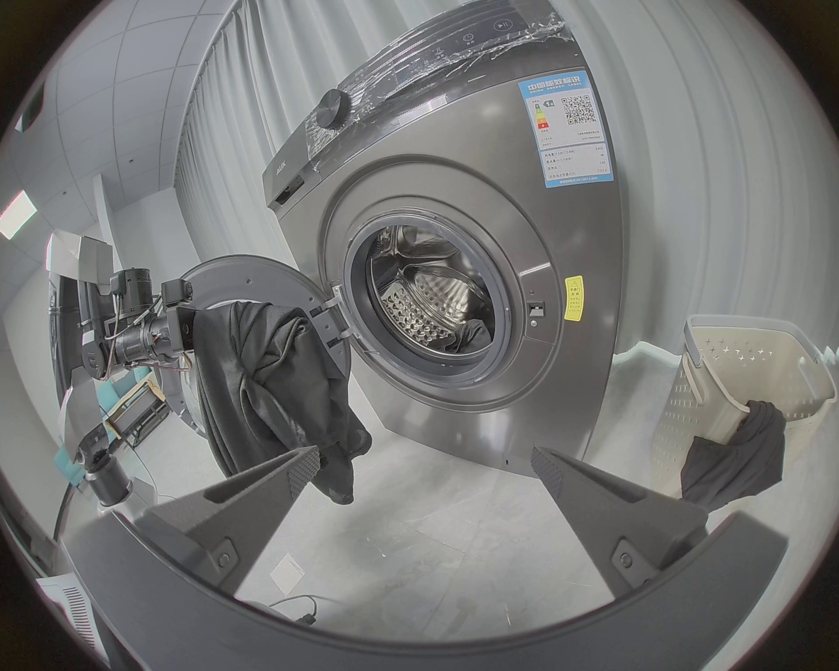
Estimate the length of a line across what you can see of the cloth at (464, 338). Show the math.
Physical span ≈ 12.4 cm
Opposite edges: (440, 351), (487, 328)
Span in pixels = √((487 − 440)² + (351 − 328)²) = 52 px
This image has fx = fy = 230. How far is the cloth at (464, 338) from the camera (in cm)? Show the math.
Distance from the camera = focal length × physical span / span in pixels = 230 × 12.4 / 52 = 54.8 cm
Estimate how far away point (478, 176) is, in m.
0.211
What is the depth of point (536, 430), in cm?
37.2
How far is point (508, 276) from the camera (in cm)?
26.6
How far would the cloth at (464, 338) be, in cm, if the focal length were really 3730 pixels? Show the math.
Distance from the camera = focal length × physical span / span in pixels = 3730 × 12.4 / 52 = 889.5 cm
